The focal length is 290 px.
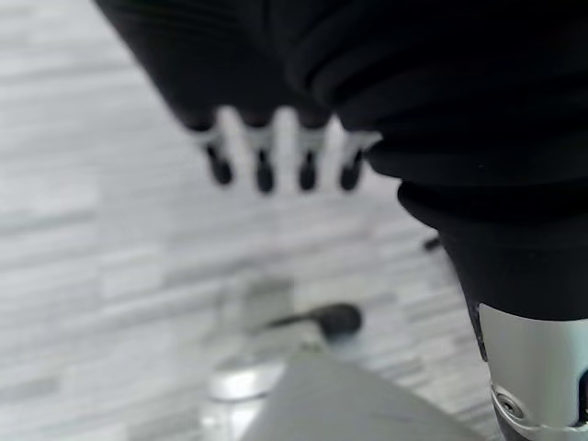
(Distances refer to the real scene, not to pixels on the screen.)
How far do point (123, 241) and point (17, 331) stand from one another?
0.210 meters

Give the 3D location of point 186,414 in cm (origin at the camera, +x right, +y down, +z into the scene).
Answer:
(-18.4, 28.8, 46.7)

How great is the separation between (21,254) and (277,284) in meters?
0.443

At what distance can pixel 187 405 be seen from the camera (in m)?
0.470

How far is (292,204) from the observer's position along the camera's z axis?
58.1cm

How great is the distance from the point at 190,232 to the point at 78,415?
33.3 cm

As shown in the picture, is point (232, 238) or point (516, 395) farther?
point (232, 238)

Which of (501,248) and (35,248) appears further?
(35,248)

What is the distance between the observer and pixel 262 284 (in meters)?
0.531

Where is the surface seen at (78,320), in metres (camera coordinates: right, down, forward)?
(-0.370, 0.139, 0.481)

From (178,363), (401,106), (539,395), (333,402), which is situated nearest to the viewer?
(401,106)

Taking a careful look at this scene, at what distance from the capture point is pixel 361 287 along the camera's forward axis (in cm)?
55.5

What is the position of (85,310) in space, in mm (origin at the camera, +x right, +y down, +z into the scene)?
(-361, 125, 486)

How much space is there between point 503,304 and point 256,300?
0.462 m

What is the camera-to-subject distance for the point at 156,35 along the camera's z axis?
0.073 meters

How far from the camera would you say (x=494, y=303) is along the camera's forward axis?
95mm

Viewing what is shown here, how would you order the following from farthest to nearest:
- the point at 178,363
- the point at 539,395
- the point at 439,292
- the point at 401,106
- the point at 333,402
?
the point at 439,292, the point at 178,363, the point at 333,402, the point at 539,395, the point at 401,106

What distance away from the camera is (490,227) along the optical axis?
73mm

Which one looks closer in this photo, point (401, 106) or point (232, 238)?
point (401, 106)

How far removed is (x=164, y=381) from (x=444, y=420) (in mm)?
464

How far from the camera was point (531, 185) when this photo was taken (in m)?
0.066

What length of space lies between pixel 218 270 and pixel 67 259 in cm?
25.7

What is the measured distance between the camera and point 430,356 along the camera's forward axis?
542mm
